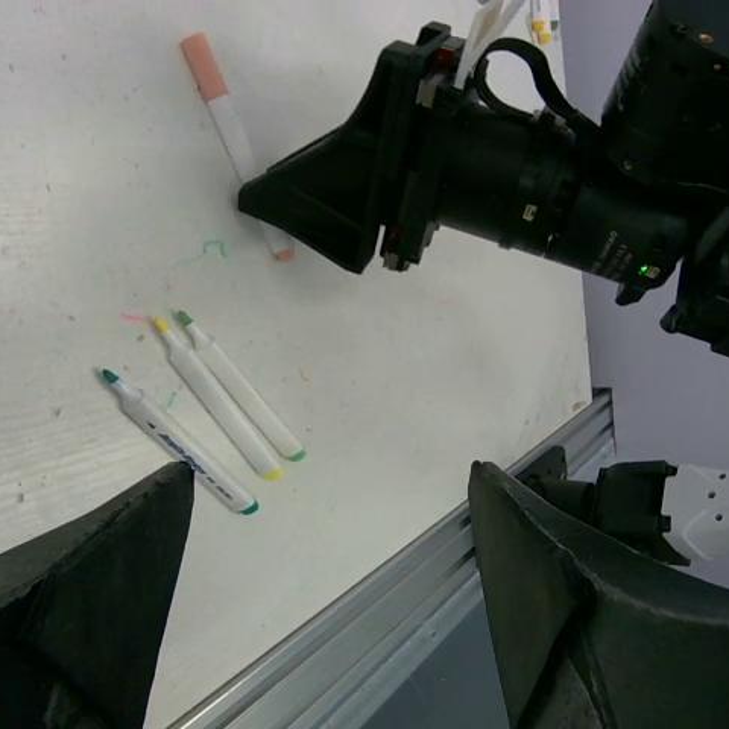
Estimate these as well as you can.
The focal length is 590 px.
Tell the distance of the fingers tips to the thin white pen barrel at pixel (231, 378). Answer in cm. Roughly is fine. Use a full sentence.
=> The thin white pen barrel at pixel (231, 378) lies roughly 18 cm from the fingertips.
